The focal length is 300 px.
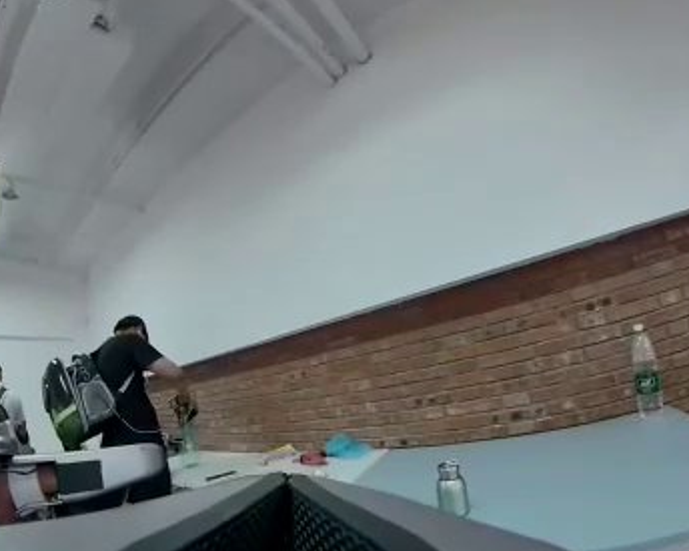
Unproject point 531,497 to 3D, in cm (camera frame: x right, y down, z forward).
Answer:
(48.8, 50.9, 57.6)

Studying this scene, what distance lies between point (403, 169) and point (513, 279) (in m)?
0.648

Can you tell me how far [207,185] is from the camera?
2.053 m

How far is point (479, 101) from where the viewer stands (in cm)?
125.4

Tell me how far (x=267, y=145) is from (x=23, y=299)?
340.7 cm

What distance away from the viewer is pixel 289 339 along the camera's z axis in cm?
162.0

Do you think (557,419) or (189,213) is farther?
(189,213)

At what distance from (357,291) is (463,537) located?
129.0 centimetres

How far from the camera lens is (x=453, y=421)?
45.54 inches

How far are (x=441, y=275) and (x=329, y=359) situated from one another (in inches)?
26.95

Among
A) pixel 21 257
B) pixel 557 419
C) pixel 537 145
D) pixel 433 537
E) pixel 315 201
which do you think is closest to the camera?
pixel 433 537

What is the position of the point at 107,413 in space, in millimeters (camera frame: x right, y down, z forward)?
(-1056, 585, 997)

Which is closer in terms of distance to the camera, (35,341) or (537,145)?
(537,145)

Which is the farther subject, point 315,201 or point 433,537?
point 315,201

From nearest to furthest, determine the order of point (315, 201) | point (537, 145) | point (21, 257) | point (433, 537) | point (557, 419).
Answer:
point (433, 537), point (557, 419), point (537, 145), point (315, 201), point (21, 257)

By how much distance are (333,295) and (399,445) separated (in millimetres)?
753

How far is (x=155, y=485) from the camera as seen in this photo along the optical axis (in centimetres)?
98.2

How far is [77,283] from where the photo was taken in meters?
3.035

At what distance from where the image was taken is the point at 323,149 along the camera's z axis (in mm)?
1596

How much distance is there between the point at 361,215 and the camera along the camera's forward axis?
55.67 inches

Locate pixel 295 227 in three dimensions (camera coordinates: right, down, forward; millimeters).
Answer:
(-250, -254, 1582)

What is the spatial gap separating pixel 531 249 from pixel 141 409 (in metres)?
1.792

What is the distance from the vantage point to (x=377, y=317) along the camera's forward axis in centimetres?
141.5
